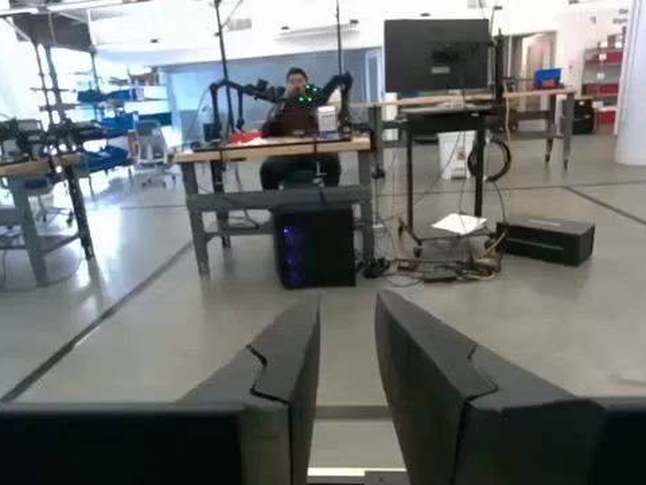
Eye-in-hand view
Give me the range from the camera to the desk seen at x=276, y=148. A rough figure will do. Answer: Depth: 70 in.
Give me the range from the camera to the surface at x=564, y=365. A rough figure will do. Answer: Depth: 52 in.
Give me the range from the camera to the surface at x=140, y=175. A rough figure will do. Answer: Depth: 178 in.
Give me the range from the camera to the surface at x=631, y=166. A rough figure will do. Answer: Depth: 139 in.
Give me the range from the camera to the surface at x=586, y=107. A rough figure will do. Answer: Depth: 174 in.
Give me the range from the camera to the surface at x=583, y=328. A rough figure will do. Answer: Depth: 60 in.
